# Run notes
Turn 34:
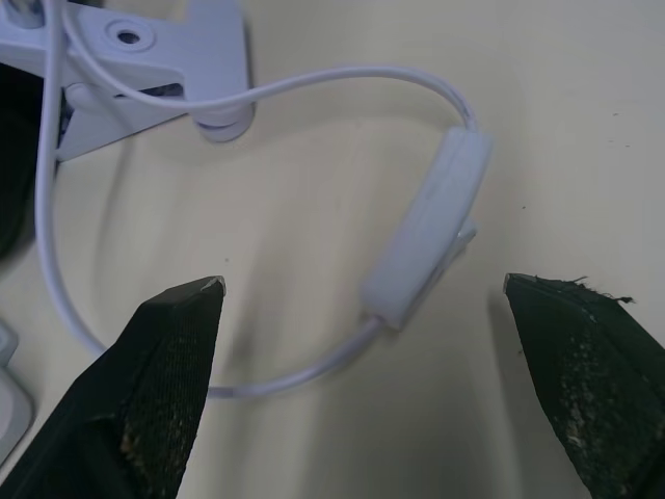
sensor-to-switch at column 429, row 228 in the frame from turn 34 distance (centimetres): 11.2
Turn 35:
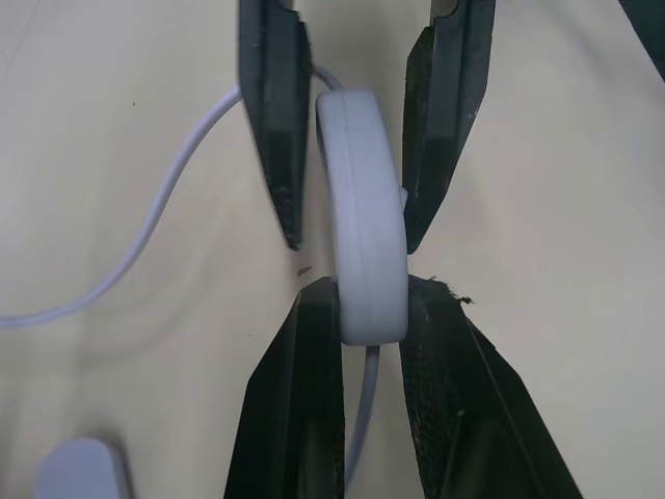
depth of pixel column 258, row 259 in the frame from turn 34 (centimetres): 14.9
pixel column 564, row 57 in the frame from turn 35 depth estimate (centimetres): 19.0
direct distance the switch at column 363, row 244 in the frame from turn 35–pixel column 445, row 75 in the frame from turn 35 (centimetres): 4.6
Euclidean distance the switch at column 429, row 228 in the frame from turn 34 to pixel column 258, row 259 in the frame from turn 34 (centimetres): 6.5
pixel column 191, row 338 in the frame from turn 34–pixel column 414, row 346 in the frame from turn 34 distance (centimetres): 6.7
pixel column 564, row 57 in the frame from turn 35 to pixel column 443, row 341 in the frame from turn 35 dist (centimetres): 18.5
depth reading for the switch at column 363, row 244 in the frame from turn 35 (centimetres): 7.7
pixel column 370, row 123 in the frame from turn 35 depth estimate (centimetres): 8.4
